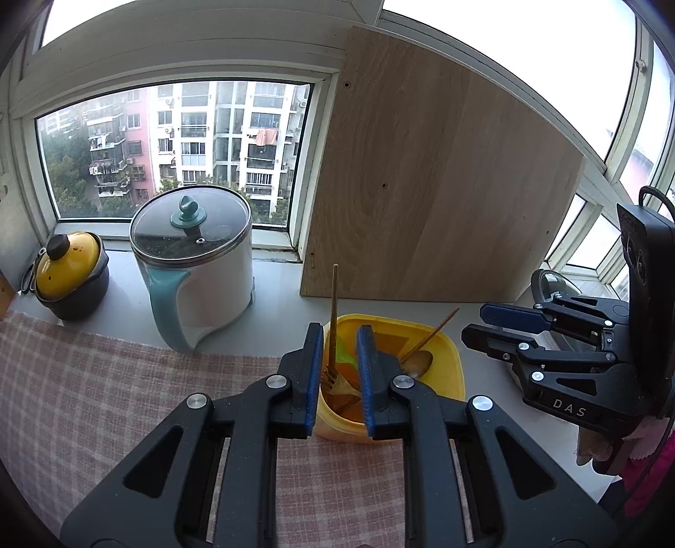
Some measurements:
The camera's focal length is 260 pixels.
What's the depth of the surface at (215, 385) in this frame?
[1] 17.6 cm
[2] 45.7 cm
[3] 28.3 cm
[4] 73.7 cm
3
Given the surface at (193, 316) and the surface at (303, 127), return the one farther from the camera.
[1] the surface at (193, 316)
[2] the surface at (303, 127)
2
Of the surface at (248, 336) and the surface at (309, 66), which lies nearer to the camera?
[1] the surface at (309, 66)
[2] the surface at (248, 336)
1
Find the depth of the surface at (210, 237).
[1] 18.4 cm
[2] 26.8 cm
2
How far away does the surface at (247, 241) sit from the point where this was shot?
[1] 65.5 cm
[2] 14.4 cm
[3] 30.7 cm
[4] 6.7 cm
3
